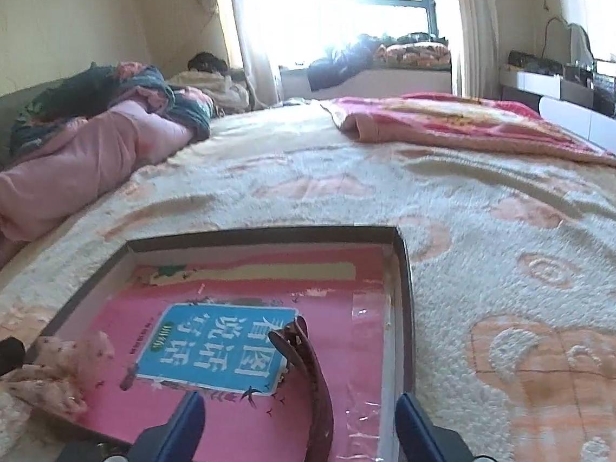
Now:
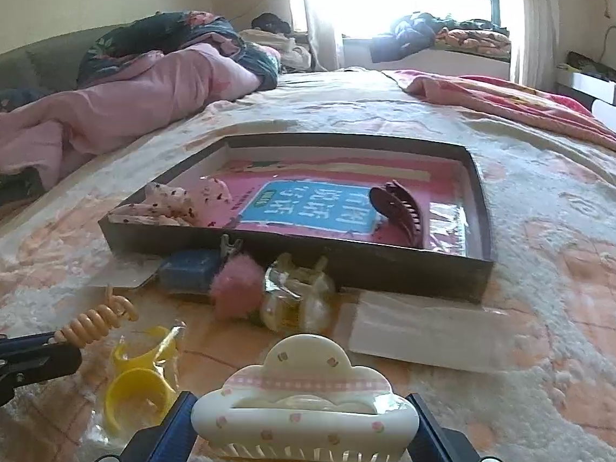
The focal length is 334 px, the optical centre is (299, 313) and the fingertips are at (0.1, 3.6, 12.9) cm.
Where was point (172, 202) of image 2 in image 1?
[60, 360]
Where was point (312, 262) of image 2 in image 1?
out of view
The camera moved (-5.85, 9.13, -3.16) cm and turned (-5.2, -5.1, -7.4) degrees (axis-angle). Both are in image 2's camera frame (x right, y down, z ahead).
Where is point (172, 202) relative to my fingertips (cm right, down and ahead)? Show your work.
Same point in image 1: (60, 360)
Lens distortion: too large to triangulate
Depth: about 26.8 cm
Right of the camera: about -11.2 cm
Down from the camera: about -9.8 cm
From the fingertips = (right, down, depth) - fingertips = (-11.2, -9.8, 26.8) - (0.1, 3.6, 12.9) = (-11.3, -13.4, 13.9) cm
Between the fingers? no
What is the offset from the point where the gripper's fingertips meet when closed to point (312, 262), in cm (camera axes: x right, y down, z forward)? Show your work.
Same point in image 1: out of view, so can't triangulate
Depth: about 19.3 cm
Right of the camera = (x - centre x) * depth / focal length = (312 - 299) * 19.3 / 334 = 0.8 cm
Down from the camera = (y - centre y) * depth / focal length = (262 - 313) * 19.3 / 334 = -2.9 cm
From the fingertips = (right, down, depth) - fingertips = (0.8, -2.9, 19.3) - (0.1, 3.6, 12.9) = (0.7, -6.5, 6.4) cm
Between the fingers? no
